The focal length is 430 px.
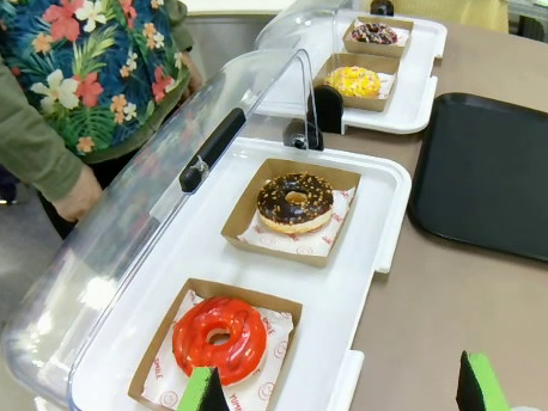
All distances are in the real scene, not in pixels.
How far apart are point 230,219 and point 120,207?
0.603 ft

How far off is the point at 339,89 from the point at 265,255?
1.114 feet

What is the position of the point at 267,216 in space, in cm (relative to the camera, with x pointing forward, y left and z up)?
(50.5, 0.8, -1.3)

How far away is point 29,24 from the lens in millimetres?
513

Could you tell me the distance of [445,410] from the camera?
1.139ft

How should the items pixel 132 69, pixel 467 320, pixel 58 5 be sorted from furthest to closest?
pixel 132 69 > pixel 58 5 > pixel 467 320

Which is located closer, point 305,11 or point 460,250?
point 460,250

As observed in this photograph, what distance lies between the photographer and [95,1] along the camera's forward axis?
22.81 inches

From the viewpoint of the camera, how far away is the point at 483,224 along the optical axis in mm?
497

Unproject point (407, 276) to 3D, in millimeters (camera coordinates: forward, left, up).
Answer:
(460, -148, -78)

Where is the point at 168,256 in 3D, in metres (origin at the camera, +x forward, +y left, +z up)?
(0.519, 0.130, -0.061)

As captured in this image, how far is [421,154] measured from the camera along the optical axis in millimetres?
591

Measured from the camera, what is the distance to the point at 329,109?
2.086ft

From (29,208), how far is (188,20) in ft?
4.543

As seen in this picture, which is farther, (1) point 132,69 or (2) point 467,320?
(1) point 132,69

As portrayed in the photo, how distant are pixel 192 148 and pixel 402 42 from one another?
652 millimetres

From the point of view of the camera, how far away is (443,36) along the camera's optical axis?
83.3 centimetres

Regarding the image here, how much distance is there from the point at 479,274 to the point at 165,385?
0.359m

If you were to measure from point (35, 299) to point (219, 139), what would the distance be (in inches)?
7.40

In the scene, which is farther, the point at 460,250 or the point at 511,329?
the point at 460,250

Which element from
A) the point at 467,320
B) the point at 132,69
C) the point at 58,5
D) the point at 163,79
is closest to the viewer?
the point at 467,320

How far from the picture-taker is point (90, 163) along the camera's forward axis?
0.692 meters

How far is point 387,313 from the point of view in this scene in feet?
1.412
